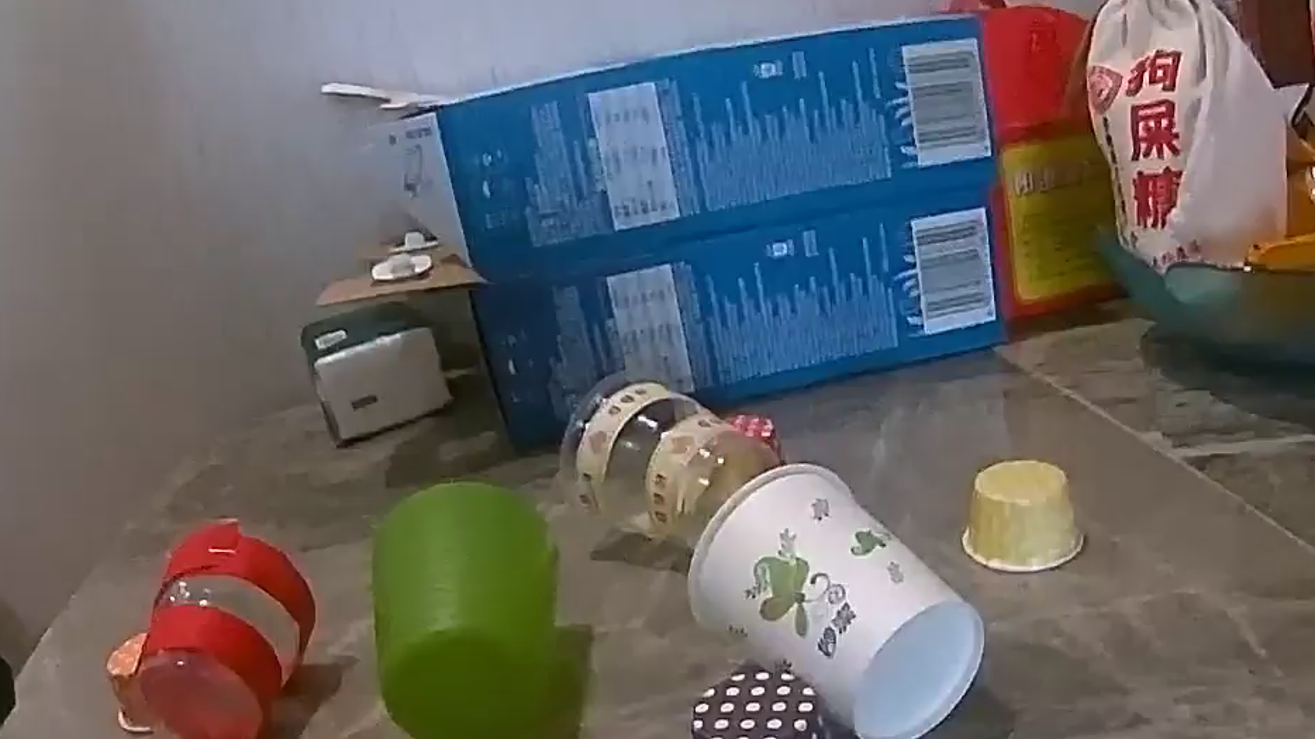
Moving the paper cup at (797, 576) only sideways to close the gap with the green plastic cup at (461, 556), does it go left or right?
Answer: left
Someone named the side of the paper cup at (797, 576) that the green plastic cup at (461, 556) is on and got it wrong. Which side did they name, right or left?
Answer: right
